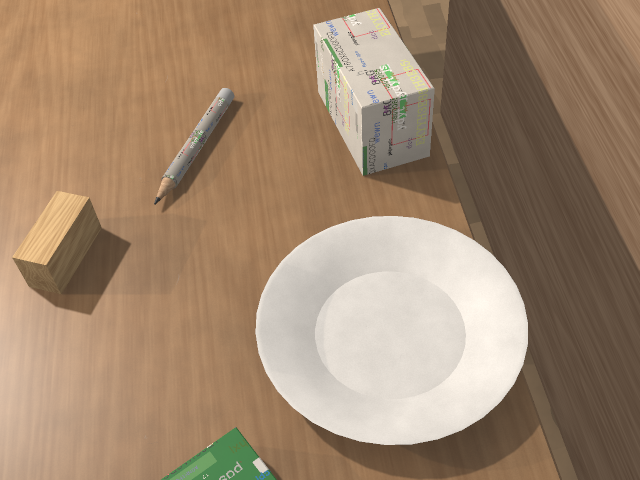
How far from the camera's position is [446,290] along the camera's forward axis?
0.596 metres

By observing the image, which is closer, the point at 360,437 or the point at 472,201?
the point at 360,437

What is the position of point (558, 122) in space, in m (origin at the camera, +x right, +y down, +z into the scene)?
(0.344, -0.169, 1.163)

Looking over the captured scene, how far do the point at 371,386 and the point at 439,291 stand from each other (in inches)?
3.70

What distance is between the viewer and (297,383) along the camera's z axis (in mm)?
542

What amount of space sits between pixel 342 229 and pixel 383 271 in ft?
0.148

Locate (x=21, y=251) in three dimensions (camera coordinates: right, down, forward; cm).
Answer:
(-22.2, 0.9, 60.0)

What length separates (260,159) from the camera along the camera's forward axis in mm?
699

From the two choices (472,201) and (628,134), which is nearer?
(628,134)

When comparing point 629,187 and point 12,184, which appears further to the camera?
point 629,187

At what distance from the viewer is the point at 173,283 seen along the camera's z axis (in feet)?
2.034

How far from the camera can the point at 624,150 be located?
38.05 inches

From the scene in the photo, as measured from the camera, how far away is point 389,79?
0.640 metres

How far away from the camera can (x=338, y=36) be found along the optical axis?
0.678m

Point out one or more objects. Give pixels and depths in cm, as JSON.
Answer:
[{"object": "marker", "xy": [194, 143], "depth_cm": 69.8}, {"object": "plate", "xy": [391, 330], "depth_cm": 57.8}]

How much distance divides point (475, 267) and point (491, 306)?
0.034m

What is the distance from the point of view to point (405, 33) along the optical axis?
2088mm

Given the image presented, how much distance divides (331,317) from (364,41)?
239 millimetres
